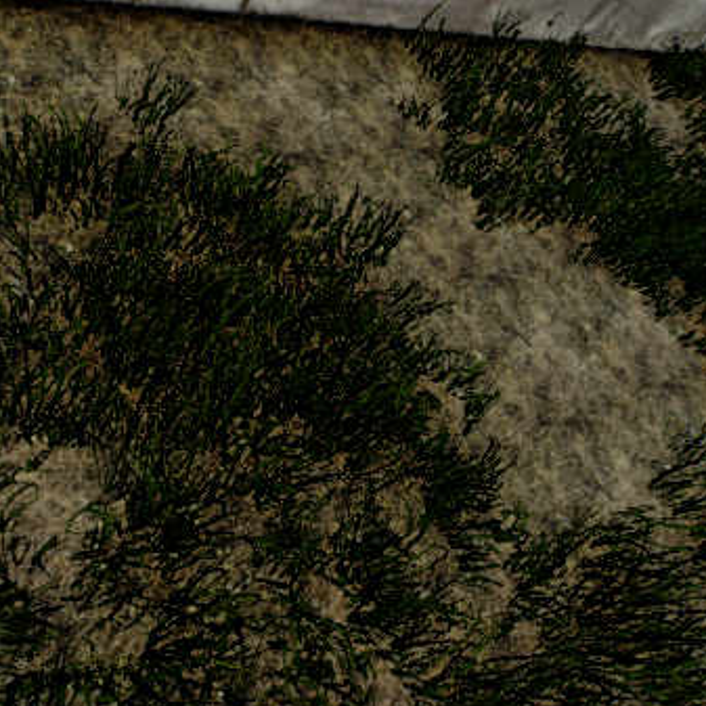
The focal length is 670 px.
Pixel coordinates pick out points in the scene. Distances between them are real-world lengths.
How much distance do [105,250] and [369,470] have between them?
154cm

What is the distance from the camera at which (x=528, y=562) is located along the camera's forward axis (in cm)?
321

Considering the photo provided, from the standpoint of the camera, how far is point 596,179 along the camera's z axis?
5062mm

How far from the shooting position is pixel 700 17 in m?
6.30

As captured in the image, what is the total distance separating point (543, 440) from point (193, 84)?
2835 mm

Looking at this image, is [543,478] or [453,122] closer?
[543,478]

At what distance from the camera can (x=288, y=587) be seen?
9.06ft

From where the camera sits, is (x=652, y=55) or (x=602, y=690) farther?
(x=652, y=55)

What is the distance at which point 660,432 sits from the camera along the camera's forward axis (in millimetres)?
4275

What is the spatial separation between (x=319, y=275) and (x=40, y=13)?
206 cm

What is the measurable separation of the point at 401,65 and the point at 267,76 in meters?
1.16

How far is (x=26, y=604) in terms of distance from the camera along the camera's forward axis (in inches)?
86.6

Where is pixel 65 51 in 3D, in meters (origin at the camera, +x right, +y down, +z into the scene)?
(-1.52, -1.59, 3.53)

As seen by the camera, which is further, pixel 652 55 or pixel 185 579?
pixel 652 55

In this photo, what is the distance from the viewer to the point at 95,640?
7.75ft

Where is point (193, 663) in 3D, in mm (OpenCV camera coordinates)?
(-537, 1042, 2215)

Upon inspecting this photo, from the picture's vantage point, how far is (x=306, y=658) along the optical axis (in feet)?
8.58

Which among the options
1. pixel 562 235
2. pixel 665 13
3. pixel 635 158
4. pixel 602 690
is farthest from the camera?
pixel 665 13

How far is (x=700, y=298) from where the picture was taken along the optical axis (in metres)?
5.20

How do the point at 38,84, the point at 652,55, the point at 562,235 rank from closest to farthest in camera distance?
the point at 38,84 < the point at 562,235 < the point at 652,55

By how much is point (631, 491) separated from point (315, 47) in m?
3.44

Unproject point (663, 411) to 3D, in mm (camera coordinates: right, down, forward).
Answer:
(1994, 380, 4381)

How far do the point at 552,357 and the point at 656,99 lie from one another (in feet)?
12.1
